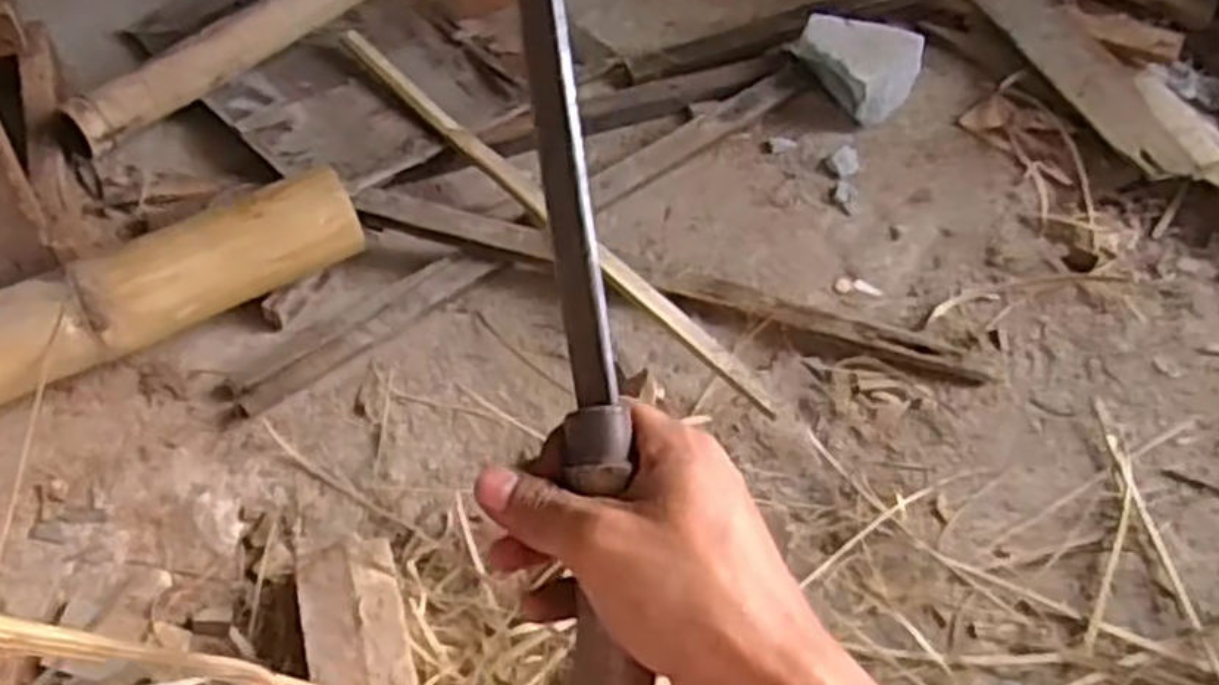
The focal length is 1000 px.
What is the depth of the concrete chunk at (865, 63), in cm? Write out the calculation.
Edges: (804, 26), (910, 93)
Physical span ≈ 14.3 cm
Span in the image = √((910 - 804)² + (93 - 26)²) = 125 px
Depth = focal length × physical span / span in the image = 1000 × 14.3 / 125 = 114.4 cm
